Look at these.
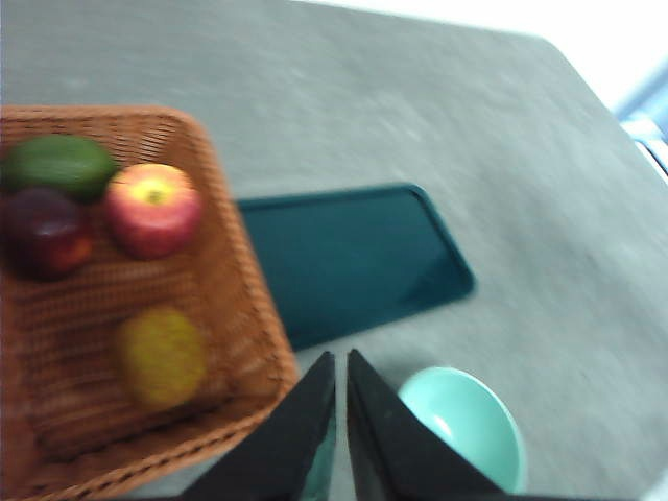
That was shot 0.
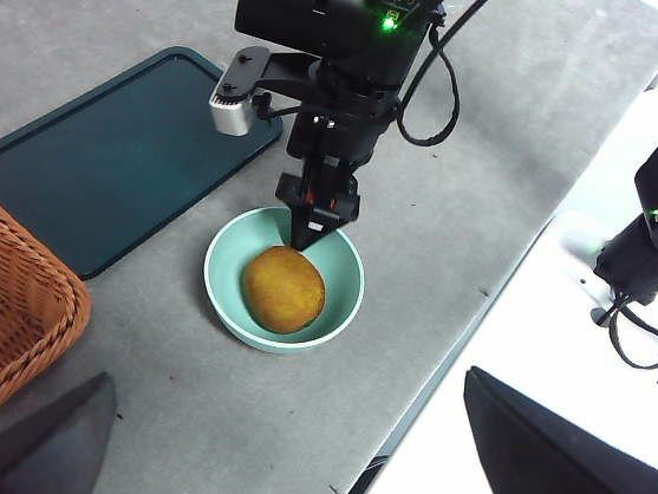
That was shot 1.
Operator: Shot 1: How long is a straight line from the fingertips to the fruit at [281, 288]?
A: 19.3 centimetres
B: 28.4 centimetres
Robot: B
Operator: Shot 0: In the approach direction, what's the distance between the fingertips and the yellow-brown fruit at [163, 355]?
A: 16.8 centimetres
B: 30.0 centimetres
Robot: A
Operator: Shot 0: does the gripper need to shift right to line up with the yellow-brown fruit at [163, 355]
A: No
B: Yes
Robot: A
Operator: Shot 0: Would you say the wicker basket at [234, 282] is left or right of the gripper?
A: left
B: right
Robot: A
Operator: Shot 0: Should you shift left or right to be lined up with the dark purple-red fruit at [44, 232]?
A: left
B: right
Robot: A
